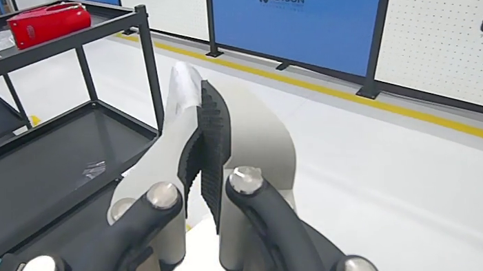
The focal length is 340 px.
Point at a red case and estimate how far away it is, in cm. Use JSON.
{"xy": [36, 26], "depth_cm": 62.4}
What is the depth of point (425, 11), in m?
1.925
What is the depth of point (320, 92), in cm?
236.6
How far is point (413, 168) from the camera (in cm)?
167.9
